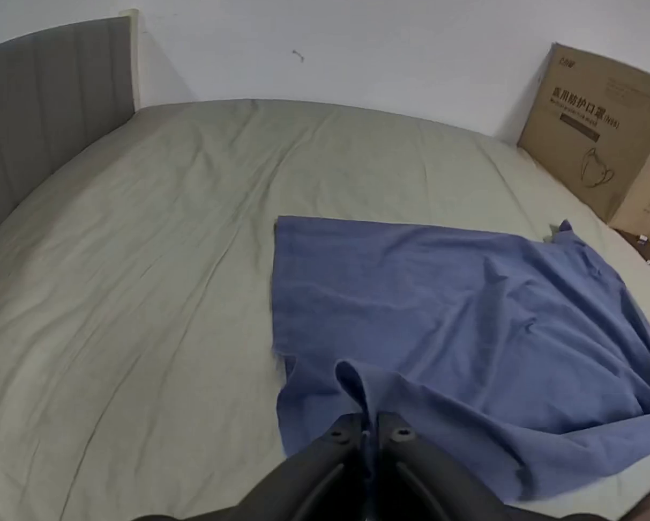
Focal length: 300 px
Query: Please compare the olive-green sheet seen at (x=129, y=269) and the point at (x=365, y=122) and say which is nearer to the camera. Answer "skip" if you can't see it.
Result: the olive-green sheet seen at (x=129, y=269)
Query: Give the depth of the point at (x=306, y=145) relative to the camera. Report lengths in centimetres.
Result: 62.9 cm
